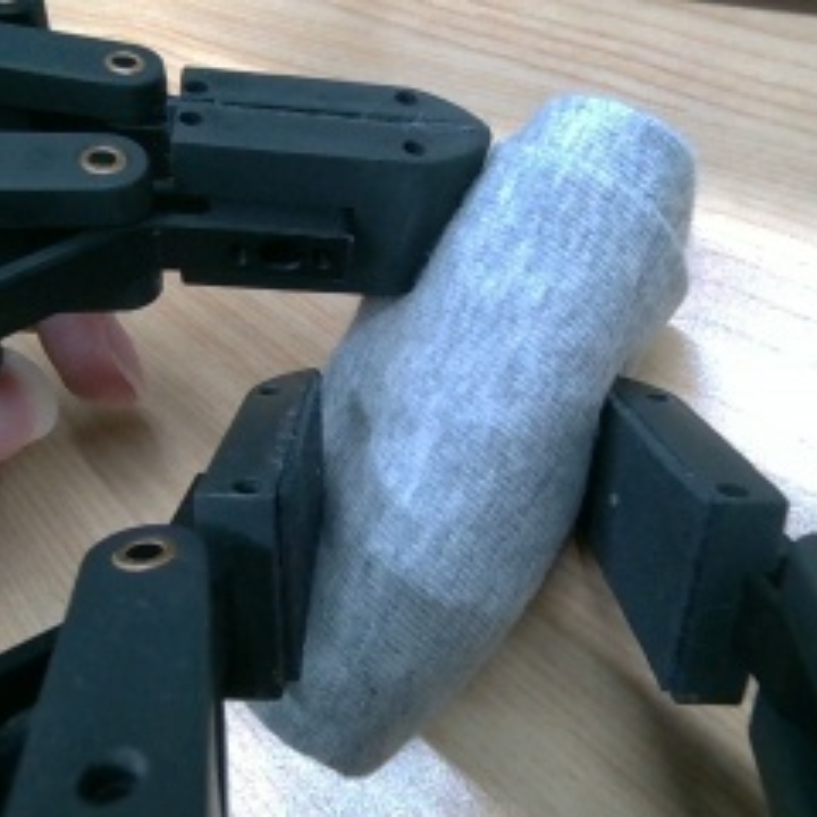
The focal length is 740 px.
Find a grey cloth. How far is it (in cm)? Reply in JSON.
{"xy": [478, 362], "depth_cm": 7.9}
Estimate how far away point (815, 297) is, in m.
0.112
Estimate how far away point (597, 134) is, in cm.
8.1
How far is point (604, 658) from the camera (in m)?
0.100
